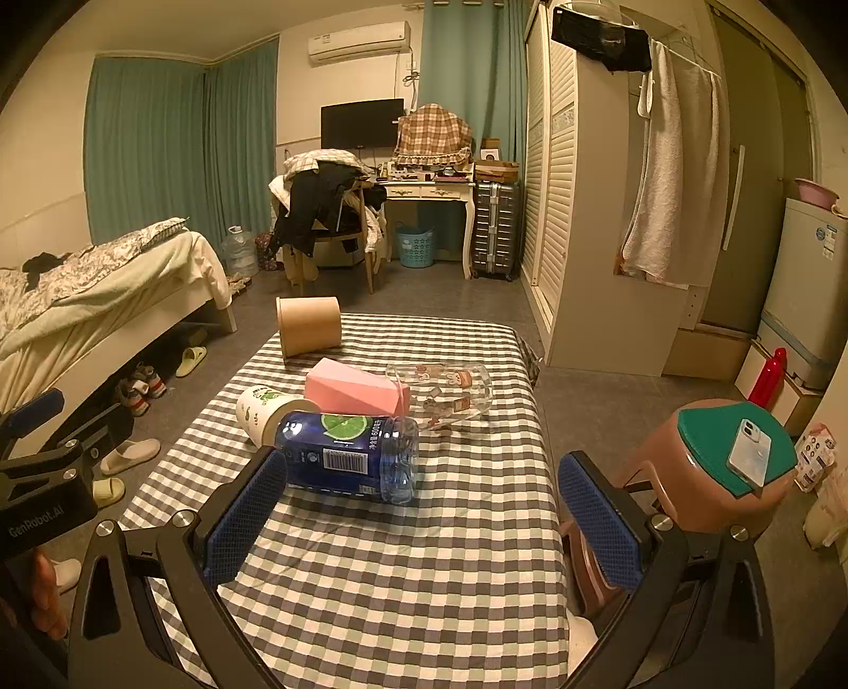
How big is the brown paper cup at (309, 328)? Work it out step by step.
Physical size ≈ 7.4 cm
Endpoints: (307, 298), (311, 351)
Size in the image = √((311 - 307)² + (351 - 298)²) = 53 px
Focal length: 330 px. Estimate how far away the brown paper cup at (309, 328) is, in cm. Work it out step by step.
Distance from the camera = focal length · physical size / size in the image = 330 · 7.4 / 53 = 46.1 cm
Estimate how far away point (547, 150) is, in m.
1.472
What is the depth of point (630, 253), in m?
1.005
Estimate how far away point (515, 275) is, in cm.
234.8
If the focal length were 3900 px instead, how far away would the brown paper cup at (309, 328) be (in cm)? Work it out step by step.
Distance from the camera = focal length · physical size / size in the image = 3900 · 7.4 / 53 = 544.5 cm
